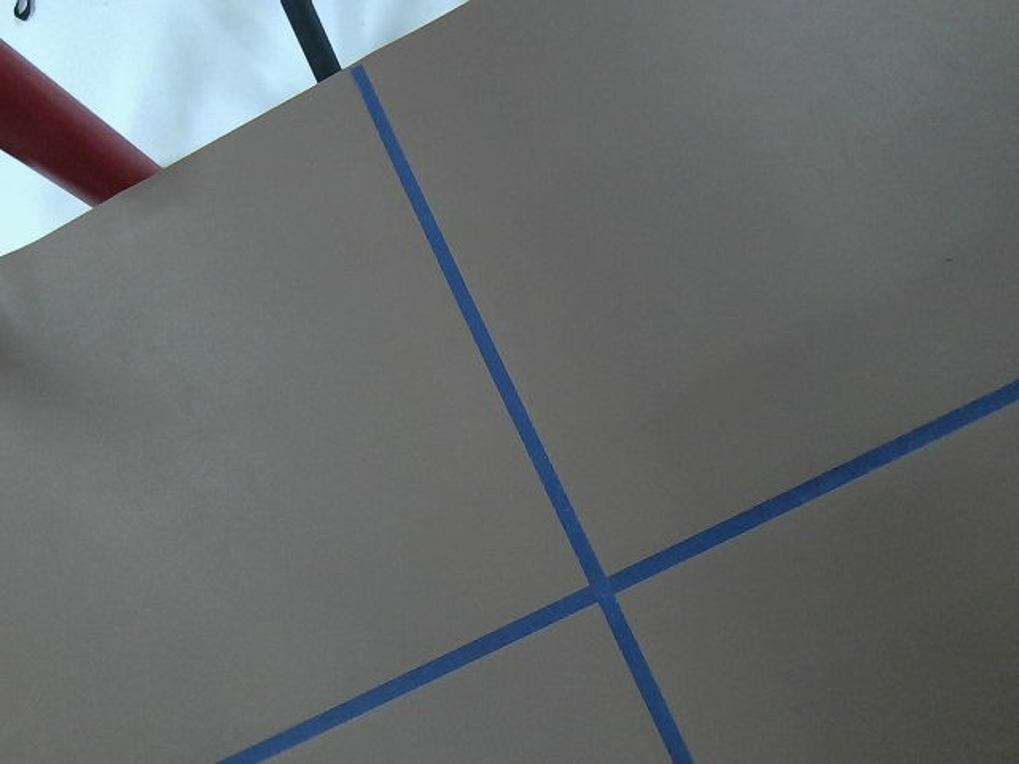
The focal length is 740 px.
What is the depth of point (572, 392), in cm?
43.9
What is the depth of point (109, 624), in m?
0.461
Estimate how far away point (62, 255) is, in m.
0.534
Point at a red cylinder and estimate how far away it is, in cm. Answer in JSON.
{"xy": [48, 131], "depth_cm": 52.5}
